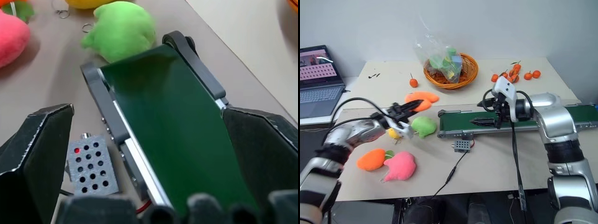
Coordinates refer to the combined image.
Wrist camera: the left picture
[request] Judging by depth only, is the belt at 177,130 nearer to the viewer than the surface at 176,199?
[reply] no
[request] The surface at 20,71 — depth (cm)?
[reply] Looks like 30.3 centimetres.
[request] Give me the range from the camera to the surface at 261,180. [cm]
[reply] The camera is 7.9 centimetres from the surface at 261,180.
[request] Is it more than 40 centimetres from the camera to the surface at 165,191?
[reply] no
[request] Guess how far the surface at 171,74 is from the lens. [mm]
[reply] That's 244 millimetres.
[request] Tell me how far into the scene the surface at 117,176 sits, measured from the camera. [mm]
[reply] Somewhere near 246 millimetres.
